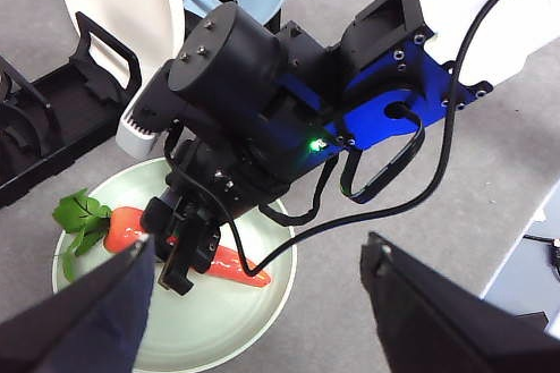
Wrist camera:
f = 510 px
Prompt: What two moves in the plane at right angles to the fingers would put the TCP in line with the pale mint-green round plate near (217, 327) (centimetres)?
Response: left: 3.6 centimeters, down: 20.9 centimeters

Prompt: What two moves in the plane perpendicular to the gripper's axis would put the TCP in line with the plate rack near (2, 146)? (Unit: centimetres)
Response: left: 24.8 centimeters, down: 10.3 centimeters

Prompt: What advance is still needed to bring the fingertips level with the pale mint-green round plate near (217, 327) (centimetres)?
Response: 23.2 centimeters

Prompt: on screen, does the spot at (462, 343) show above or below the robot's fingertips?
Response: below

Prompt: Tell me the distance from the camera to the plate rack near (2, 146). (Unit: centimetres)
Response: 49.7 centimeters

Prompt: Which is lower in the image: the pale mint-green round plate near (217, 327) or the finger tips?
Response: the pale mint-green round plate near (217, 327)

